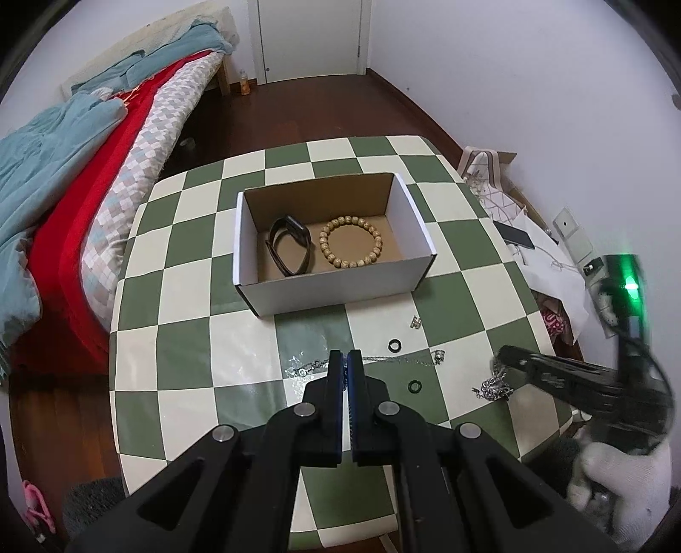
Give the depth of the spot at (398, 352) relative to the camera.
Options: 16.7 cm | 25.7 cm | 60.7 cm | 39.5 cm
25.7 cm
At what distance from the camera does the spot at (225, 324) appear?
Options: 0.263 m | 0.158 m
0.263 m
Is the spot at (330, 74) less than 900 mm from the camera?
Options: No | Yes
No
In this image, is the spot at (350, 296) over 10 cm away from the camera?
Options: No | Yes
Yes
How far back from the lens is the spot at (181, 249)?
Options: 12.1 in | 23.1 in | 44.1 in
12.1 in
